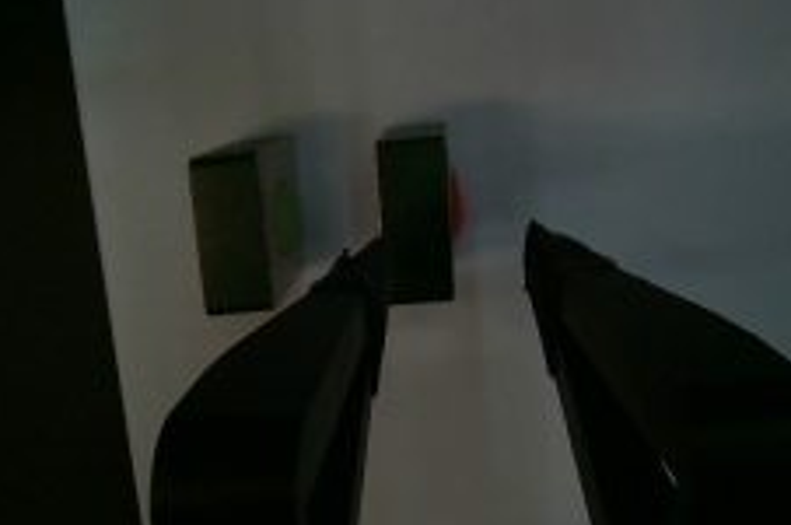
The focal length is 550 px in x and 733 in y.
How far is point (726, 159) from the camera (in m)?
0.187
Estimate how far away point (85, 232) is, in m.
0.202
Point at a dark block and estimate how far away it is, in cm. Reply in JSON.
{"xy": [414, 162], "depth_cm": 15.7}
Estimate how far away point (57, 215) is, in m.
0.201
